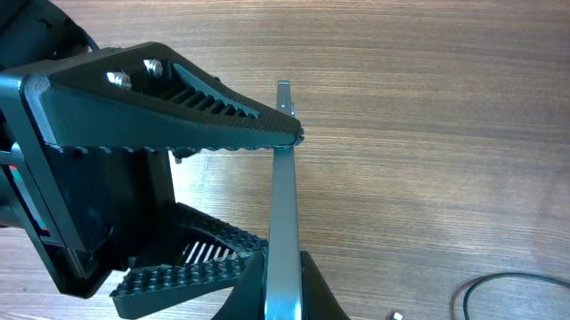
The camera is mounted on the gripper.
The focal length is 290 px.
Pixel [254, 70] and pixel [500, 272]: which one is nearer to the camera? Reply in plain English.
Answer: Looks like pixel [500, 272].
Which is the far one, pixel [531, 64] or pixel [126, 188]? Reply in plain English.
Answer: pixel [531, 64]
Estimate how far from the lens pixel [100, 192] is. Reply in plain English.
Answer: 110 mm from the camera.
Estimate, in the real 3D scene, the distance from pixel [126, 188] to pixel [100, 192]. Reply in plain English.
Answer: roughly 21 mm
Camera-to-pixel [181, 28] range? Reply in plain English.
Answer: About 479 mm.
the depth at pixel [359, 196]? Reply in plain English.
Answer: I'd say 369 mm.
Find the real distance, not the image one, between pixel [531, 64] and pixel [181, 28]. Reply in plain English.
Answer: They're about 539 mm apart.
